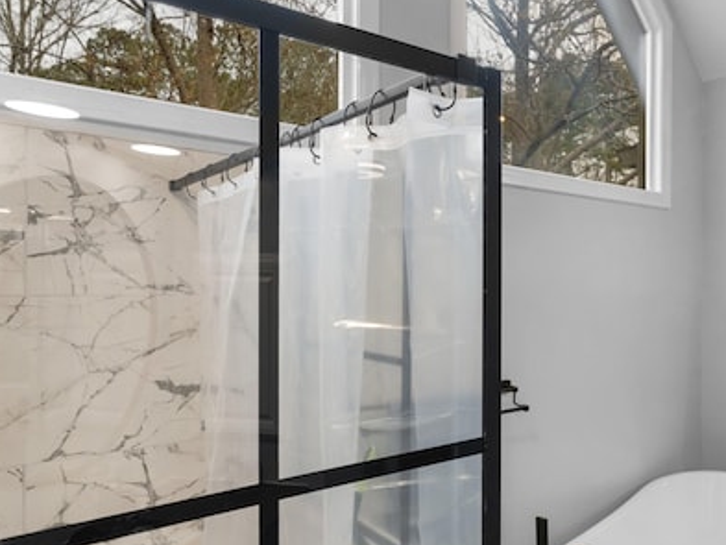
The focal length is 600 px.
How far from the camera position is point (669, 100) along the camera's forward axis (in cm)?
274

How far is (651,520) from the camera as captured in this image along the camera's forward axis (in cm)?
239

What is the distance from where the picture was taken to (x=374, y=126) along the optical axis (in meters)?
1.23

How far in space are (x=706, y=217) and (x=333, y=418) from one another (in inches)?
104

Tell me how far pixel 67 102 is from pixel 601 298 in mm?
2067

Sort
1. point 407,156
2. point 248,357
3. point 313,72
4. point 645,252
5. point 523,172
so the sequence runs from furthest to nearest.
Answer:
point 645,252
point 523,172
point 313,72
point 407,156
point 248,357

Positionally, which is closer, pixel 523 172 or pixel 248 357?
pixel 248 357

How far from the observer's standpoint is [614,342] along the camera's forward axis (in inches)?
99.3

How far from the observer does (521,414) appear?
7.14 feet

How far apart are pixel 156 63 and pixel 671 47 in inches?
95.2

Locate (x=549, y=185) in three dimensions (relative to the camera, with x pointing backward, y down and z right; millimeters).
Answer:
(-2270, -336, 728)

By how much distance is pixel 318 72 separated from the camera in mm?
1460

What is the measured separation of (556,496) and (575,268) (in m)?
0.91

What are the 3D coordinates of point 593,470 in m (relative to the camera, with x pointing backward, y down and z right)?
(-2.42, 0.83, 0.97)

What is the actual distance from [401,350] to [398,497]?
0.95 feet

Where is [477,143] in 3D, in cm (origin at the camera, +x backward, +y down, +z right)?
(-124, -27, 24)

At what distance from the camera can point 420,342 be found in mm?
1203

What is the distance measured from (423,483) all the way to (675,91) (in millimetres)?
2483

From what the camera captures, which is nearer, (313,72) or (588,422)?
(313,72)

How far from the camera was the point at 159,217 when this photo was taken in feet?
3.68

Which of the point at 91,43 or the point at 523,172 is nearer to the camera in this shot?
the point at 91,43

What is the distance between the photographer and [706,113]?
2.95 metres

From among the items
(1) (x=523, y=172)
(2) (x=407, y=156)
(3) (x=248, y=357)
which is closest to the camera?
(3) (x=248, y=357)
